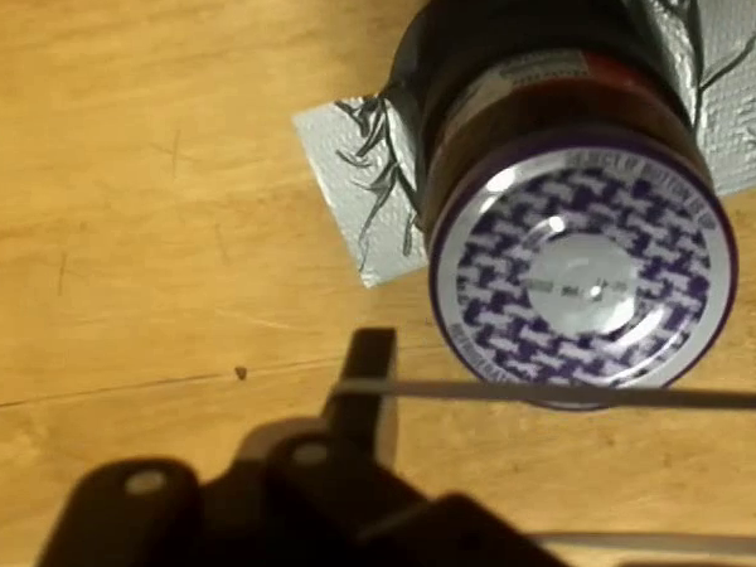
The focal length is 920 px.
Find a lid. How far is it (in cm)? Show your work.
Position in the image: (582, 262)
Edges: (431, 253), (735, 261)
Span in the image = √((735 − 431)² + (261 − 253)²) = 304 px
Real span ≈ 6.2 cm
Distance from the camera = focal length × real span ÷ span in the image = 920 × 6.2 ÷ 304 = 18.8 cm
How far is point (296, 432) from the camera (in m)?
0.118
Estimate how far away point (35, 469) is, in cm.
38.3
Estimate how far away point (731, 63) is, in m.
0.304
